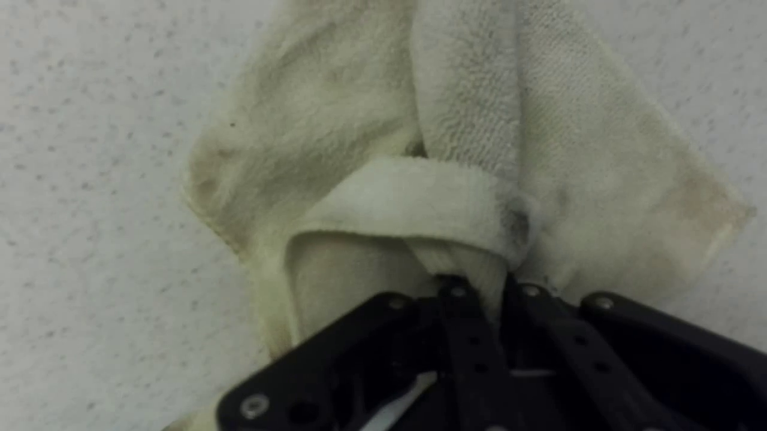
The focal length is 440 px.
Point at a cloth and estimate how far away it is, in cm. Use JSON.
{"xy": [438, 138], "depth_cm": 14.0}
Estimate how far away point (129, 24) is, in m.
0.14
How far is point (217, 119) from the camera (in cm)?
15.0
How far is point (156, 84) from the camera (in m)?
0.15
